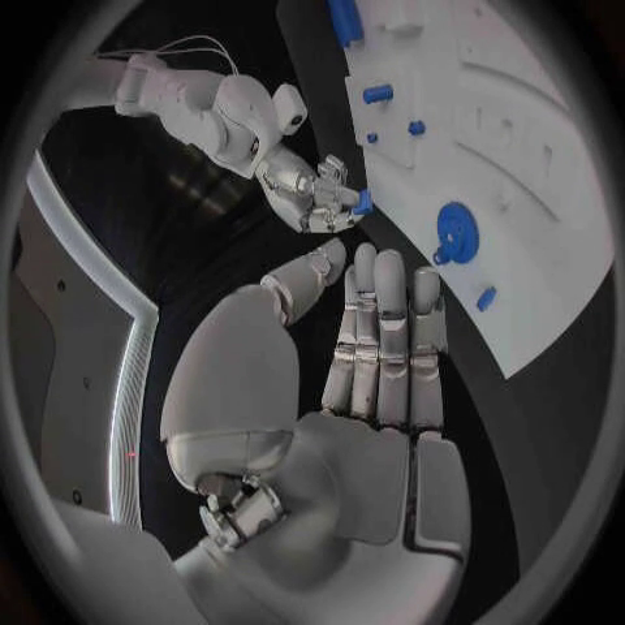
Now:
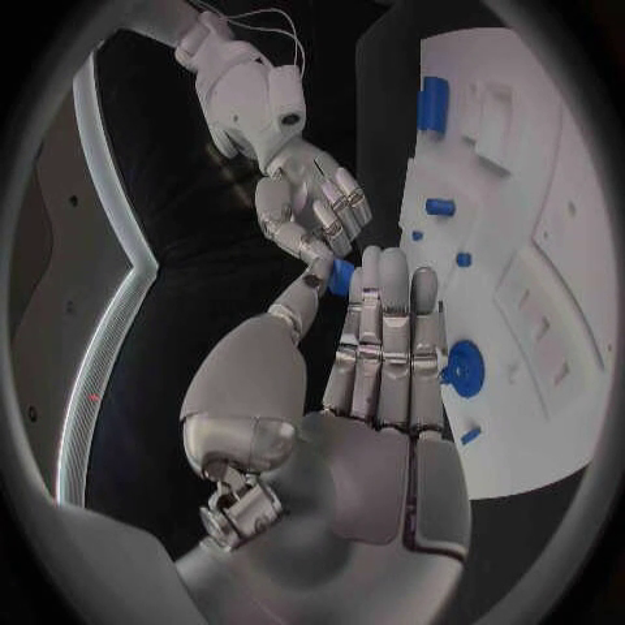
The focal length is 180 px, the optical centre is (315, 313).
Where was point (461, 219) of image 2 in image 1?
[400, 94]
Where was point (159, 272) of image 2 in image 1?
[160, 312]
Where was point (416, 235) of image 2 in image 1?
[371, 137]
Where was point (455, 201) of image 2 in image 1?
[390, 83]
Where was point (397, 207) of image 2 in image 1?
[352, 131]
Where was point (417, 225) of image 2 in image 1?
[369, 129]
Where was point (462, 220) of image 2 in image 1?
[402, 94]
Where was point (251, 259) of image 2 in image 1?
[241, 258]
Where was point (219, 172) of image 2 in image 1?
[187, 195]
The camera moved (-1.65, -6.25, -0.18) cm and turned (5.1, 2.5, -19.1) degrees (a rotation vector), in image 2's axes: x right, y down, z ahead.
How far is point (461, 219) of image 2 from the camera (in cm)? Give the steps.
Same point in image 1: (400, 94)
Lens distortion: too large to triangulate
Depth ≈ 15.4 cm
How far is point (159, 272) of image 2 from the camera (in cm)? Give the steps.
Same point in image 1: (160, 312)
Lens distortion: too large to triangulate
Depth ≈ 119.4 cm
